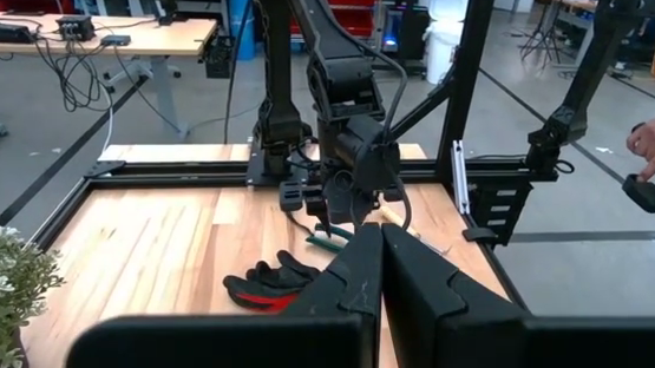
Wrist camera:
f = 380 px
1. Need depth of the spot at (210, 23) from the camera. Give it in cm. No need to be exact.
242
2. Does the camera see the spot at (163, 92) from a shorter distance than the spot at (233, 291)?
Nope.
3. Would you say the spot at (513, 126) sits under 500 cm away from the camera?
Yep.
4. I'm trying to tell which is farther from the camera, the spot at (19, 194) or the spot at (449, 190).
spot at (19, 194)
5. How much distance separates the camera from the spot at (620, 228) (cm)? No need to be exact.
210
